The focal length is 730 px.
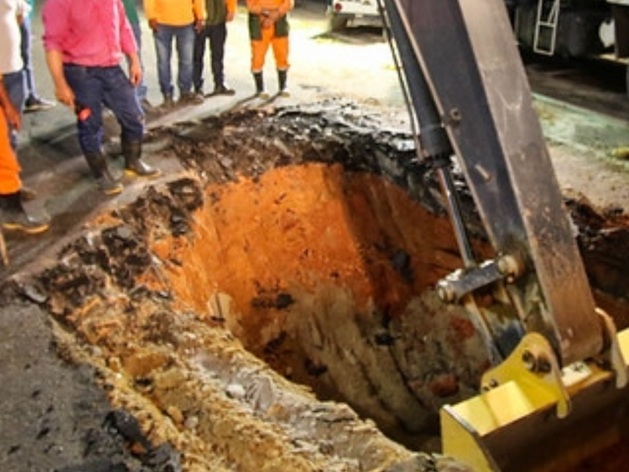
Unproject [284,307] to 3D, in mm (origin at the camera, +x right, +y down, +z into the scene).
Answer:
(-216, 569, 6163)

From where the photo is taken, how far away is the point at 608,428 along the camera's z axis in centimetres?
343

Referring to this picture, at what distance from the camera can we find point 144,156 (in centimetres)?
655

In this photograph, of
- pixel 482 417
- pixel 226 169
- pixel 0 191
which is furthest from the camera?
pixel 226 169

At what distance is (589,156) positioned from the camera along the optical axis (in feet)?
21.5

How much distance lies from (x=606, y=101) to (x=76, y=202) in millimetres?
6131

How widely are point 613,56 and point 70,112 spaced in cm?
645

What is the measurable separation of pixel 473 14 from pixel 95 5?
3609 mm

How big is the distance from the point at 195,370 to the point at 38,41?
882 cm

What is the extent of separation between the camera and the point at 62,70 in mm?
5604

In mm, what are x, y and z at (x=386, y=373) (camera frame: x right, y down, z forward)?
(589, 1072, 5867)

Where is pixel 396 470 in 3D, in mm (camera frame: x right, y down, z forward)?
(351, 957, 3086)

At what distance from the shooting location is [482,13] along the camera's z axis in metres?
2.71

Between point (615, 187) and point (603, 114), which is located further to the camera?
point (603, 114)

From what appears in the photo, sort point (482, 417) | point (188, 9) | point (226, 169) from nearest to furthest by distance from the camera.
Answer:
point (482, 417)
point (226, 169)
point (188, 9)

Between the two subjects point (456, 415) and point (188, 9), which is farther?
point (188, 9)

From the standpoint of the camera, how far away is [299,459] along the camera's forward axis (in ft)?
10.6

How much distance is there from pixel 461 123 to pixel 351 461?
5.05ft

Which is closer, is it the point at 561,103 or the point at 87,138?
the point at 87,138

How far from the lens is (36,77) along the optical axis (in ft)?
31.4

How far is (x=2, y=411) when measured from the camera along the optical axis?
3.58 meters

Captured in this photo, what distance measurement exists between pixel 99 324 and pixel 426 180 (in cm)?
293

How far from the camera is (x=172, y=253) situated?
552cm
